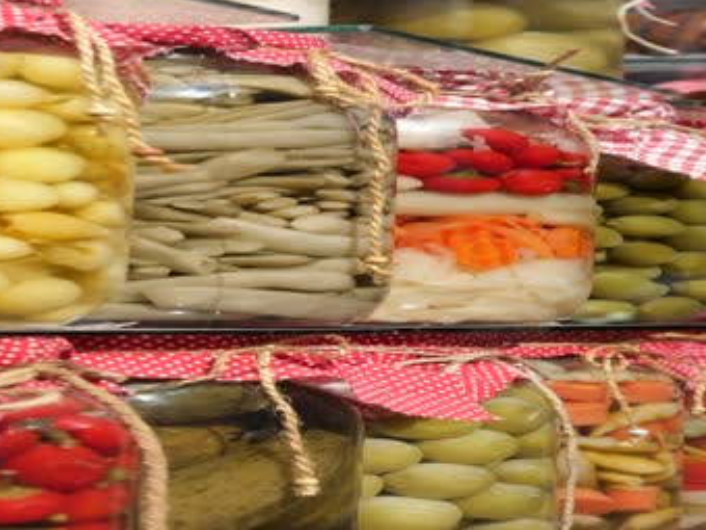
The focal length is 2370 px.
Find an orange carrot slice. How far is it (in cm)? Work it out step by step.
Location: (634, 497)
Endpoints: (607, 495), (659, 497)
Span in the image = √((659 - 607)² + (497 - 495)²) = 52 px
Actual span ≈ 3.0 cm
Depth = focal length · actual span / span in the image = 2370 · 3.0 / 52 = 136.7 cm
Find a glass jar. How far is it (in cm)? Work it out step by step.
Location: (252, 200)
Endpoints: (208, 57), (289, 321)
Span in the image = √((289 - 208)² + (321 - 57)²) = 276 px
Actual span ≈ 13.9 cm
Depth = focal length · actual span / span in the image = 2370 · 13.9 / 276 = 119.4 cm
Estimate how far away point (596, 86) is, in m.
1.440
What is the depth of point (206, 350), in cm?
123.9
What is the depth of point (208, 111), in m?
1.193
